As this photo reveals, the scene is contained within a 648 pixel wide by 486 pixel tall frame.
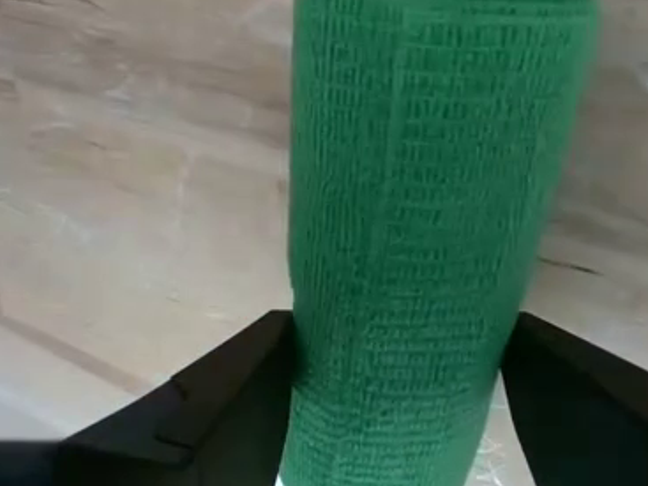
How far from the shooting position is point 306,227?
0.090 meters

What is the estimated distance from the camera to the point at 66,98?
15.7 centimetres

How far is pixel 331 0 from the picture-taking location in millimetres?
75

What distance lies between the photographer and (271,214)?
0.142m

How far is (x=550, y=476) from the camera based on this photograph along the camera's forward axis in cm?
8.5

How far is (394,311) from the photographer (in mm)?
87

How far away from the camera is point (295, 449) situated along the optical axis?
103mm

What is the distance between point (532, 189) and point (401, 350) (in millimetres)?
31

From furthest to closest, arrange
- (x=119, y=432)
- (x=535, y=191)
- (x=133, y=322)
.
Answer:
(x=133, y=322) > (x=535, y=191) > (x=119, y=432)

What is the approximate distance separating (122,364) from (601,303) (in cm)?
15.5

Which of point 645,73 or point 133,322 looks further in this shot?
point 133,322

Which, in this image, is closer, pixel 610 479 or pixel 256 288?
pixel 610 479

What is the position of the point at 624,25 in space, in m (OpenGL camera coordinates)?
(0.049, 0.036, -0.092)

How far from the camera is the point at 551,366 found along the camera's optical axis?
0.084 m

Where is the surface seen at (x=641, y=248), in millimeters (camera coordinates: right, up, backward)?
(60, -1, -105)

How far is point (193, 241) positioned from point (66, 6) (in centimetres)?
6.7

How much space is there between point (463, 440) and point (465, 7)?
0.235 feet

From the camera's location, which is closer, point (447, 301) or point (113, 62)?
point (447, 301)

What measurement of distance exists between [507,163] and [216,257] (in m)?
0.096

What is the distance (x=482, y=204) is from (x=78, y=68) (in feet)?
0.387

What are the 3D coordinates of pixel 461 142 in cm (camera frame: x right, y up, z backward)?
(1.9, 1.4, -7.7)

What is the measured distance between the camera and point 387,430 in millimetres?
95

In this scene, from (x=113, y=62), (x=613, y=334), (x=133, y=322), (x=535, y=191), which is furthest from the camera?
(x=133, y=322)
